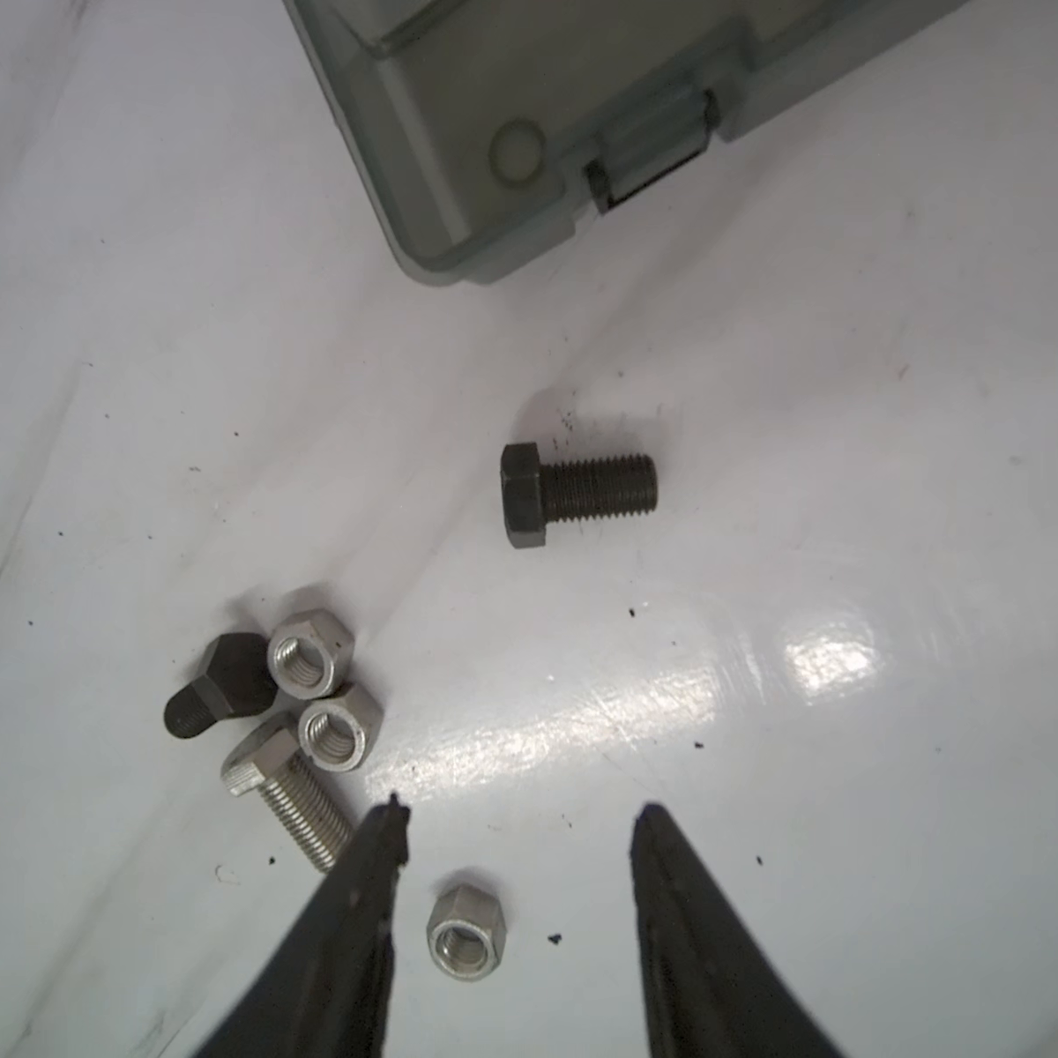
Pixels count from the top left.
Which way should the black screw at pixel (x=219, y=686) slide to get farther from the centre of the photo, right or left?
left
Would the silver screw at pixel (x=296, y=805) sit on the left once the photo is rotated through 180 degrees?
no
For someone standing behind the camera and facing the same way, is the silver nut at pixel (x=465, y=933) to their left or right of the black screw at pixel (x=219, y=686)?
right
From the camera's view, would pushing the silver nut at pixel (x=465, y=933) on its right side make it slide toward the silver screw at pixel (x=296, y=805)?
yes
